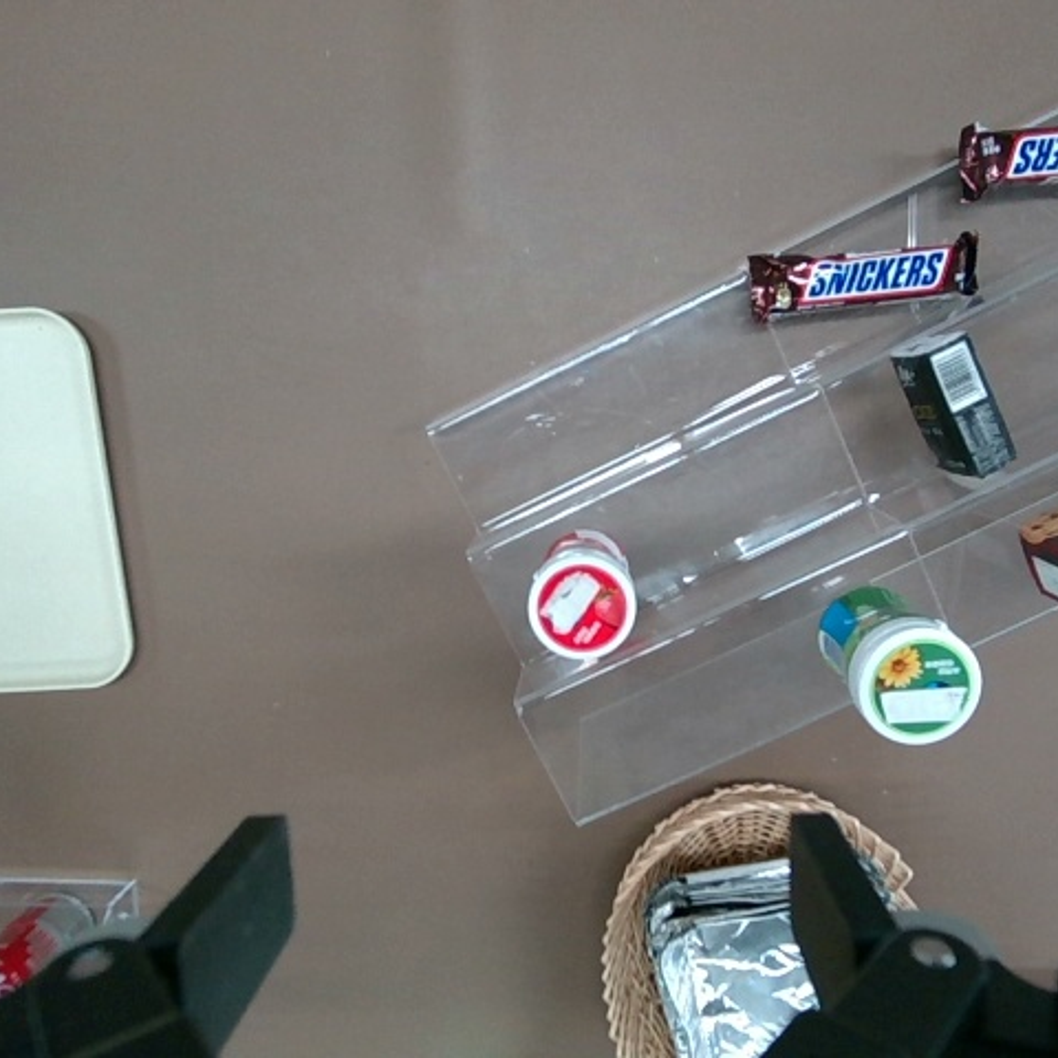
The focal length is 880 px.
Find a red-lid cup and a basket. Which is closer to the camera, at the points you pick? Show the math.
Red-lid cup: at (583, 607), depth ≈ 40.6 cm
Basket: at (739, 825), depth ≈ 61.2 cm
Comparison: 40.6 < 61.2
Closer to the camera: red-lid cup
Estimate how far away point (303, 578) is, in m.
0.59
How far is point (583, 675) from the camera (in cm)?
49.0
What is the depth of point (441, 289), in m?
0.56
